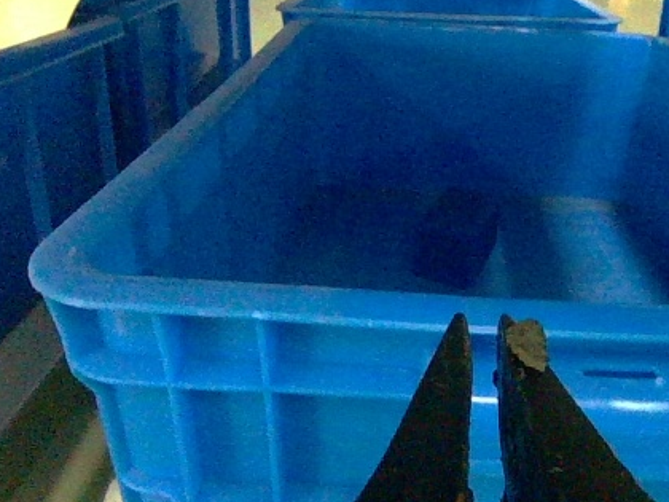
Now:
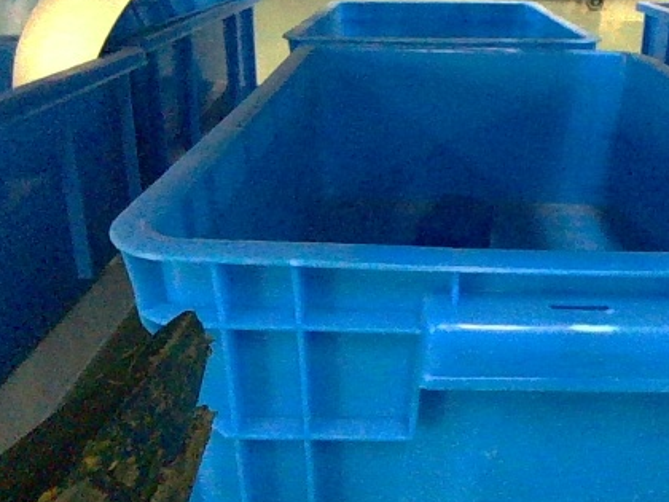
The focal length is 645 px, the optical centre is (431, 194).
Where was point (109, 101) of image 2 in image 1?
[78, 75]
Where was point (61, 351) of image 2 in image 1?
[15, 360]
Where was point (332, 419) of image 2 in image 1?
[308, 486]
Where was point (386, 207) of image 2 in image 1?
[384, 197]
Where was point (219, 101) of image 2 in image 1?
[209, 74]
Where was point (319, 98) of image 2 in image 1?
[313, 77]
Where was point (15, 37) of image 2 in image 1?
out of view
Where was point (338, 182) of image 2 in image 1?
[333, 168]
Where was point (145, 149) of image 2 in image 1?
[123, 126]
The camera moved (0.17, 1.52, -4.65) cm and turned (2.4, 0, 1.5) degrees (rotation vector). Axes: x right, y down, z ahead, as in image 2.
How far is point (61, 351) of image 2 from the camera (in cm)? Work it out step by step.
In image 1: (15, 360)
Lens distortion: small
Corrected for the turn = (15, 360) rotated by (-2.4, 0, -1.5) degrees = (15, 400)
Disparity in y = 400 - 351 = 49 px
Pixels from centre = 400 - 194 = 206 px
Depth = (focal length * move down - pixels from centre * move ahead) / disparity = (645 * 1.52 - 206 * (-4.65)) / 49 = (980.4 - (-957.9)) / 49 = 1938.3 / 49 = 39.6 cm
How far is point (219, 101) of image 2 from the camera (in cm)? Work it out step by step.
In image 1: (209, 74)
Lens distortion: small
Corrected for the turn = (209, 74) rotated by (-2.4, 0, -1.5) degrees = (208, 108)
Disparity in x = 208 - 219 = -11 px
Pixels from centre = 208 - 431 = -223 px
Depth = (focal length * move right - pixels from centre * move ahead) / disparity = (645 * 0.17 - (-223) * (-4.65)) / (-11) = (109.65 - 1036.95) / (-11) = -927.3 / (-11) = 84.3 cm
